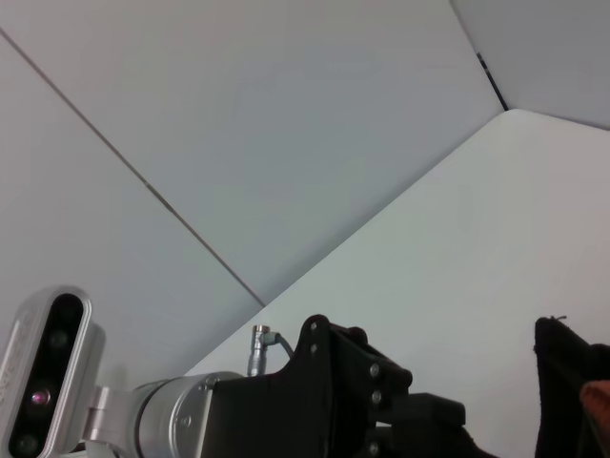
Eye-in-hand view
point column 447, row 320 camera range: 21.2 inches
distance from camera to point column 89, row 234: 25.3 inches
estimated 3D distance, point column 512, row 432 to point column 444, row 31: 18.3 inches
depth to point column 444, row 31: 27.1 inches
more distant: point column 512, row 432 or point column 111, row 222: Point column 111, row 222
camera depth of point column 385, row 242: 27.0 inches
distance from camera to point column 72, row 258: 25.5 inches
